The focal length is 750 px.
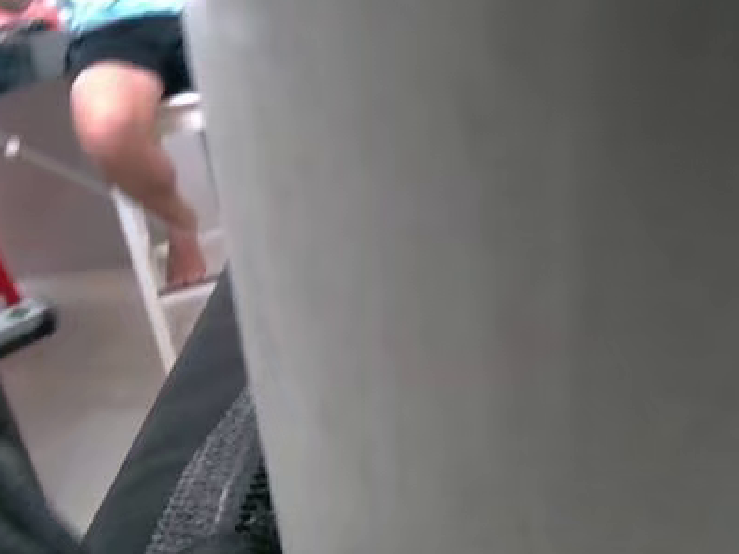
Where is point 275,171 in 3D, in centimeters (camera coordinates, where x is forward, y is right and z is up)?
(5.1, -0.6, 0.7)

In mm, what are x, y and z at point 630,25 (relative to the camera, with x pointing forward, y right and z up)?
(39, 14, 14)

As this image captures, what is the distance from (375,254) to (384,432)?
14mm

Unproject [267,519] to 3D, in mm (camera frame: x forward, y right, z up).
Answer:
(68, -9, -21)

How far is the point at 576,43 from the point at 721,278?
1.7cm

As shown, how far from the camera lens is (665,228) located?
0.141 ft

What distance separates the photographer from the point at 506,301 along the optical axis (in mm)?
47

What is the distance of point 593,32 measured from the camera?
0.128 feet

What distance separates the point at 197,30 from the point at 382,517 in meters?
0.038

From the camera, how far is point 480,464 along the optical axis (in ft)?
0.174

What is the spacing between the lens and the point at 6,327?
0.255m

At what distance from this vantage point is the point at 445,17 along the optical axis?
0.041 m

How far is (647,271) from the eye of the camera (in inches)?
1.74

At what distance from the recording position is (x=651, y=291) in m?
0.045

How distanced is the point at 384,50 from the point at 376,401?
0.024 meters

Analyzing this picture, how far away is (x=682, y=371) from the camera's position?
0.047 meters

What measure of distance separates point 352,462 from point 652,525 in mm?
22
